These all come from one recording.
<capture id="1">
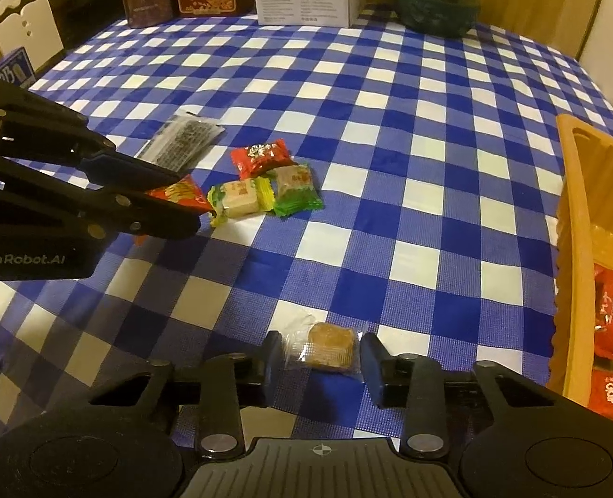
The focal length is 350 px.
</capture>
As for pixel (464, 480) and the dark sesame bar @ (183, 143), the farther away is the dark sesame bar @ (183, 143).
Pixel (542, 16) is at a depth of 39 centimetres.
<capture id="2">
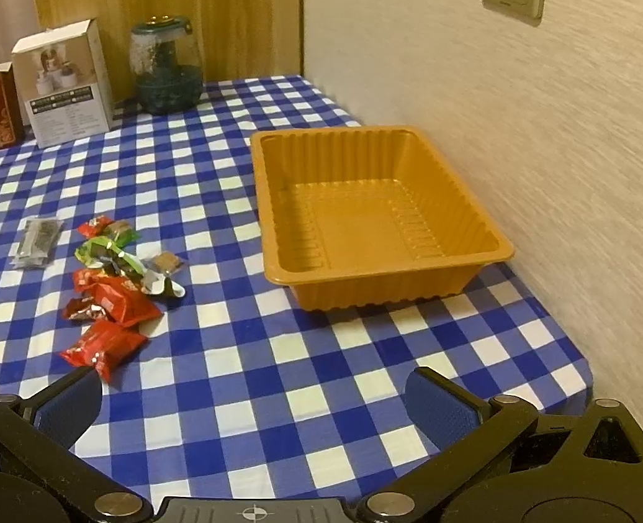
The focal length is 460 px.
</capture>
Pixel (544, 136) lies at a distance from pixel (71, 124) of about 69 centimetres.
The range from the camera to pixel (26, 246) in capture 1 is 8 centimetres.
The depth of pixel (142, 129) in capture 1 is 29 centimetres.
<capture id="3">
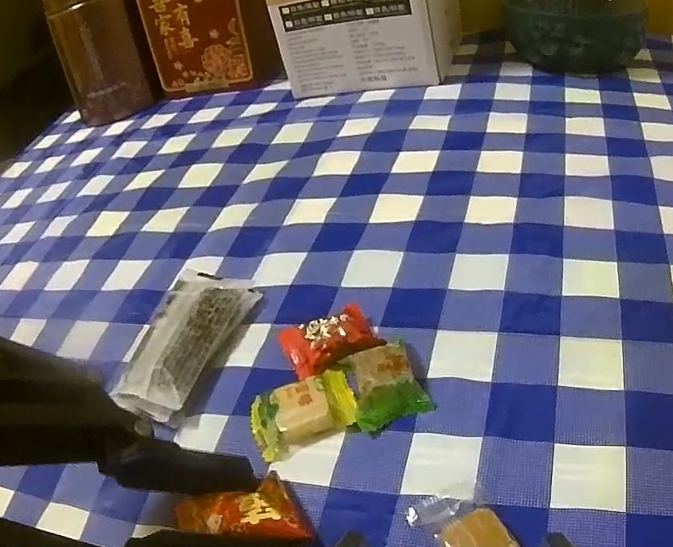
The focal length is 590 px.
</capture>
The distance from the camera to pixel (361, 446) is 22 centimetres.
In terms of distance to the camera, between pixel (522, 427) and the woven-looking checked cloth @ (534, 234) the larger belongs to the woven-looking checked cloth @ (534, 234).
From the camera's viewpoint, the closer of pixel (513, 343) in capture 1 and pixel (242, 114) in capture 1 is pixel (513, 343) in capture 1.
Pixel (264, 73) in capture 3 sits 57 centimetres from the camera.
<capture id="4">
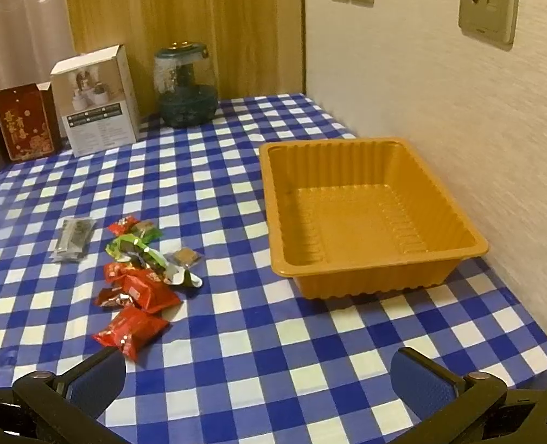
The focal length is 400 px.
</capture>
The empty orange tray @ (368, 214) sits 53 centimetres from the camera.
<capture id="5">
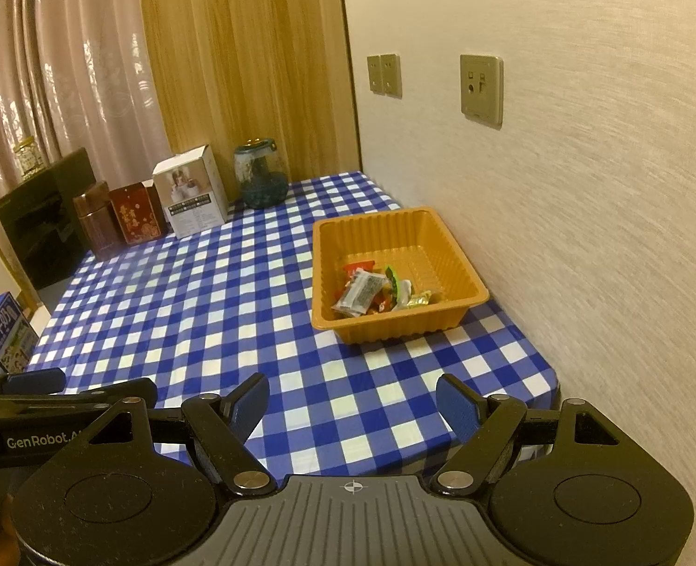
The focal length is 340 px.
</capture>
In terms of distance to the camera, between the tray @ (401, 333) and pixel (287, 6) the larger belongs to pixel (287, 6).
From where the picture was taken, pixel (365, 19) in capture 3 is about 46 centimetres away.
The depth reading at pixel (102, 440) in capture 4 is 6 centimetres.
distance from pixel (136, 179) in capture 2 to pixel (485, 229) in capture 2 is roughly 44 centimetres
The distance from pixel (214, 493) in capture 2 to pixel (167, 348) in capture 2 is 14 centimetres.
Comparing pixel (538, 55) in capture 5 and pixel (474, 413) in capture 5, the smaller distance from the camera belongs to pixel (474, 413) in capture 5.
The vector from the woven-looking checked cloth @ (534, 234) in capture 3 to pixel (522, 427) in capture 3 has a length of 12 centimetres.
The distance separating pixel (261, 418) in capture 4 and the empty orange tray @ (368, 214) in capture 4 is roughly 31 centimetres.
